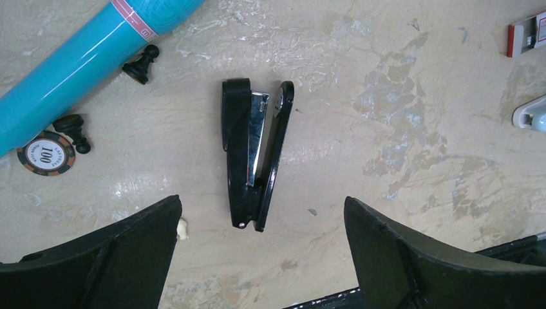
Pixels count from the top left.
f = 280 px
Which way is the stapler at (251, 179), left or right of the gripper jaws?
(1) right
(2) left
(2)
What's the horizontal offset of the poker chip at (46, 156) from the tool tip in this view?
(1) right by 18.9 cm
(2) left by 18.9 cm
(2)
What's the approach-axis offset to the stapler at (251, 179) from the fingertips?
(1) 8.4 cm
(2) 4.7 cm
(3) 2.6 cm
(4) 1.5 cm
(1)
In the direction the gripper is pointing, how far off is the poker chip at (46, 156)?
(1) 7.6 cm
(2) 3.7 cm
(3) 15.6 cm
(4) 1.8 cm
(1)
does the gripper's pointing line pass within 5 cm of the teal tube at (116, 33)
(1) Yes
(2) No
(2)
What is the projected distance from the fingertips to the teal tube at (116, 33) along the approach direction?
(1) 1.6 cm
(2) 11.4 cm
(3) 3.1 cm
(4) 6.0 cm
(2)
